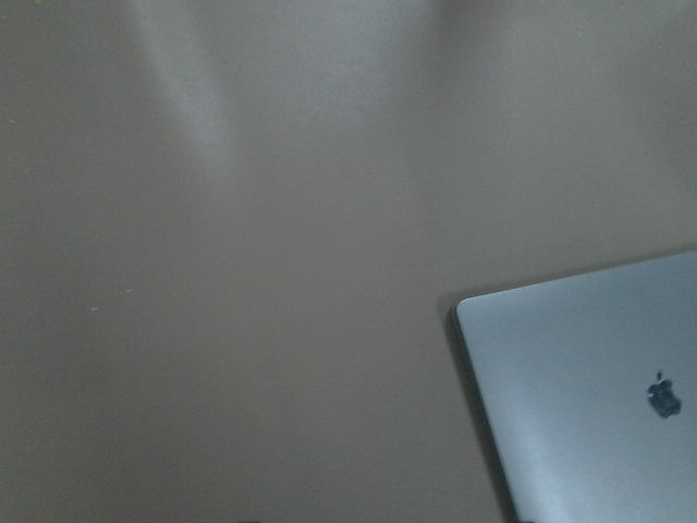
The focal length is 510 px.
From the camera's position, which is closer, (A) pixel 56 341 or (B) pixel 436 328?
(A) pixel 56 341

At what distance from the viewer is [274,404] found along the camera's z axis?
1.113 ft

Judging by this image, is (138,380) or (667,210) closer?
(138,380)

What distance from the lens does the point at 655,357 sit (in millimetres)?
415

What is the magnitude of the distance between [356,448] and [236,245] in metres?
0.163

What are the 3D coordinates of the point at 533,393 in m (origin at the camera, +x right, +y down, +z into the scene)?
(0.138, 0.097, 0.379)

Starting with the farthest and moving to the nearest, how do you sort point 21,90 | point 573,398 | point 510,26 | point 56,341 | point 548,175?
point 510,26
point 548,175
point 573,398
point 21,90
point 56,341

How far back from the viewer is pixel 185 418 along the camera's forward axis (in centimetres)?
32.3

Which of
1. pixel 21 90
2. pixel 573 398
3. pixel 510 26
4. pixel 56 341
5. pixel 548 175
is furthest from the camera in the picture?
pixel 510 26

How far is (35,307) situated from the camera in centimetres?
31.7

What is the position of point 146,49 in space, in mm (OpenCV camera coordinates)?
(-152, -161, 379)

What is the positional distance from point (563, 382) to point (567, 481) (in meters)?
0.070

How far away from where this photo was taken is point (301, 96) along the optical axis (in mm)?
403

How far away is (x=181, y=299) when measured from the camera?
1.118ft

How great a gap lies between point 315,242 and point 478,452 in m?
0.193

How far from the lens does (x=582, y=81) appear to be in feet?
1.601

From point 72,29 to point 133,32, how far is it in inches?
1.64

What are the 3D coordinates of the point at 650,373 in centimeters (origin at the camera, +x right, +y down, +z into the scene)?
(24.5, 8.8, 41.0)

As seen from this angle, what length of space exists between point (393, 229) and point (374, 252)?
26 millimetres

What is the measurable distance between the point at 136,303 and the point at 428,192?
9.23 inches

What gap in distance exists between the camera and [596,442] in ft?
1.245

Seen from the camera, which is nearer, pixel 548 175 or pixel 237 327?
pixel 237 327

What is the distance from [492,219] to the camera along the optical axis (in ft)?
1.381
